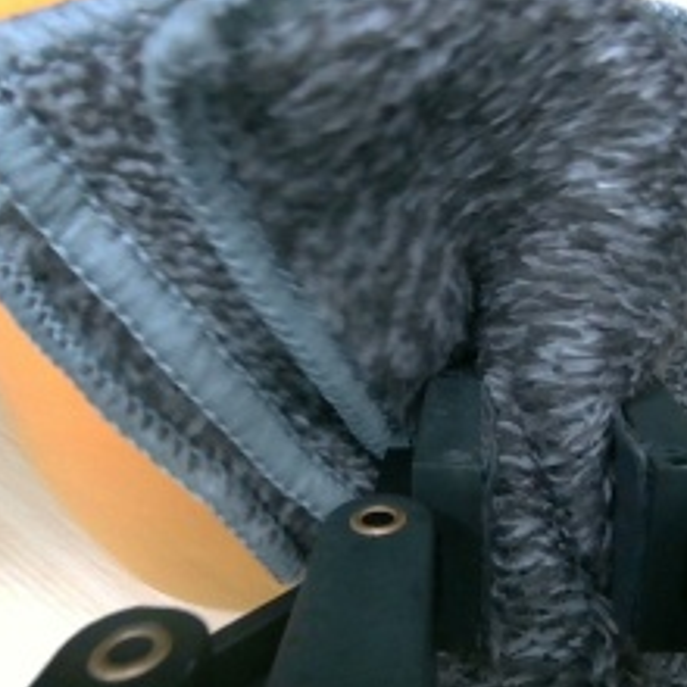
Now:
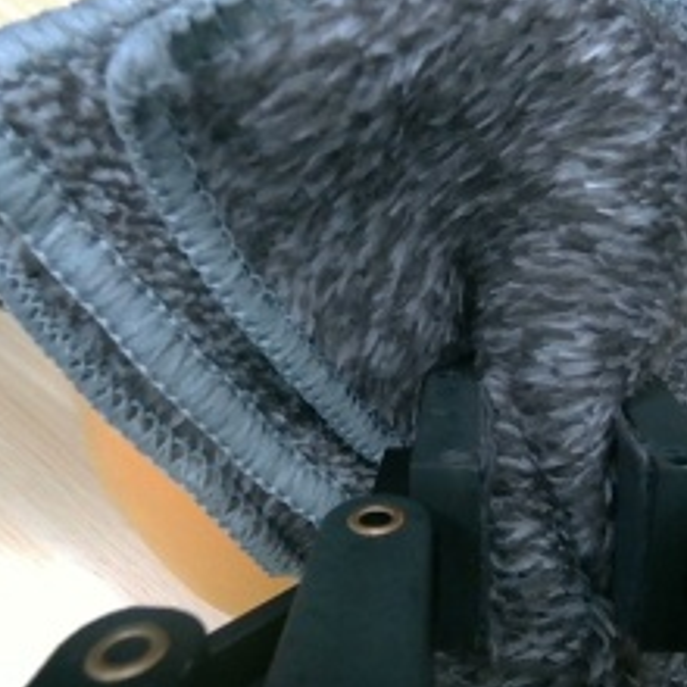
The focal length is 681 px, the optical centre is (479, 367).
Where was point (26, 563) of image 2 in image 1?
[3, 553]
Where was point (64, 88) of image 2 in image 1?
moved
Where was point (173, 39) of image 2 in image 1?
moved
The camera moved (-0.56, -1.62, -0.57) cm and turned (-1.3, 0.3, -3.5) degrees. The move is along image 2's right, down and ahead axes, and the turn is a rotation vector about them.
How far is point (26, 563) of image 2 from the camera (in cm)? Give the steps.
Same point in image 1: (3, 553)
Lens distortion: small
Corrected for the turn = (3, 553) rotated by (1.3, -0.3, 3.5) degrees = (-10, 508)
Shift in y = 508 - 563 = -55 px
Pixels from centre = 508 - 367 = 141 px
Depth = (focal length × move down - pixels from centre × move ahead) / shift = (681 × (-1.62) - 141 × (-0.57)) / (-55) = (-1103.22 - (-80.37)) / (-55) = -1022.85 / (-55) = 18.6 cm
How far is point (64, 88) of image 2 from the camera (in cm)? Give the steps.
Same point in image 1: it moved, so can't triangulate
Depth by eye ≈ 7.3 cm
